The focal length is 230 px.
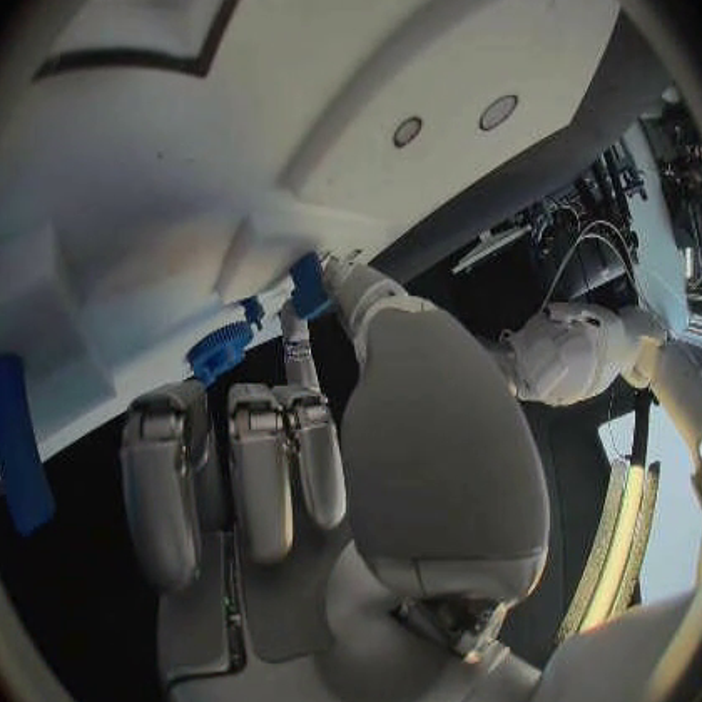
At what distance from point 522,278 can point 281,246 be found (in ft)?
7.744

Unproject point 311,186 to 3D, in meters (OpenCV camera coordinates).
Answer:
(-0.014, -0.049, 0.075)

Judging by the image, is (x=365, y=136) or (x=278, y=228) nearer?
(x=365, y=136)

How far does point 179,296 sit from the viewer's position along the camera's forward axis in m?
0.090

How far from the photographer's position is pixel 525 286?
5.576ft

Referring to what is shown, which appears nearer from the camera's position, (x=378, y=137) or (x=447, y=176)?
(x=378, y=137)

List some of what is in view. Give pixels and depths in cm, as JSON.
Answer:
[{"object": "small blue block", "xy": [308, 284], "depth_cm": 11.9}]

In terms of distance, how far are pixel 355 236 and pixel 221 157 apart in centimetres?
10.4

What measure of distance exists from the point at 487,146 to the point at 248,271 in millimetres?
149

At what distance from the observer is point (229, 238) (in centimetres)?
8.1

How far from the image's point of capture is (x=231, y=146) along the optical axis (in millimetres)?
47

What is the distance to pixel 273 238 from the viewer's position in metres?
0.091

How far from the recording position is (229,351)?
17.6 cm

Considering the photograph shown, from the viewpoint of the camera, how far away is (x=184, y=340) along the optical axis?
134 mm

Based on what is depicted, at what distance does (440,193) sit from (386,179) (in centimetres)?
7.4

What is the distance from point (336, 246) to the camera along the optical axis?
0.139 meters

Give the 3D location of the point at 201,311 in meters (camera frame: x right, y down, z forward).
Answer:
(-0.091, -0.020, 0.118)

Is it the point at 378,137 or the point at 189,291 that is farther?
the point at 189,291
